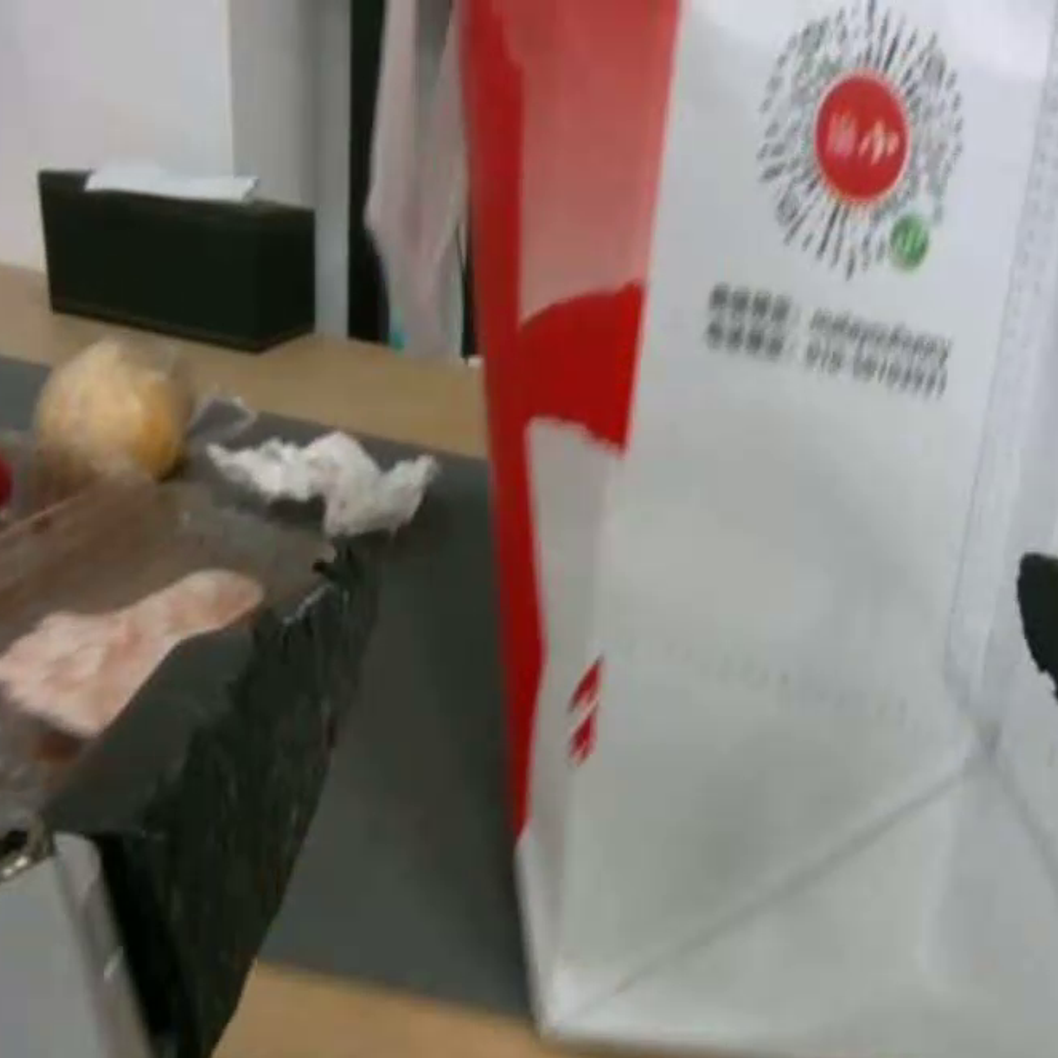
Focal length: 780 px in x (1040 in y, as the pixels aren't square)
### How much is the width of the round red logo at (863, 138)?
20 mm

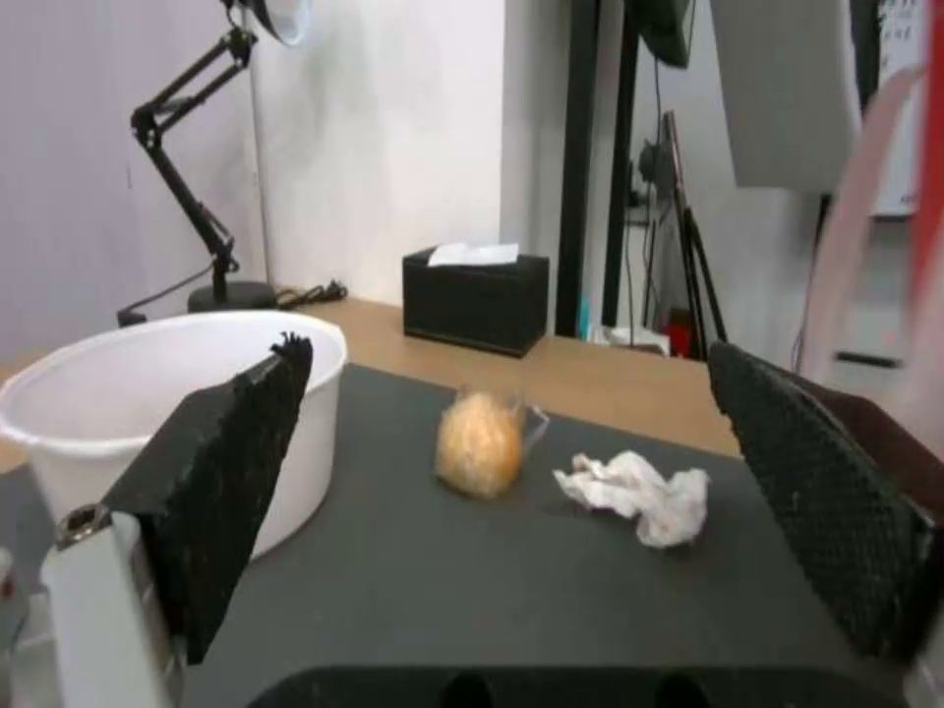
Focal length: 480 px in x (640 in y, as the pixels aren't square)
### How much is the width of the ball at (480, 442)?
75 mm

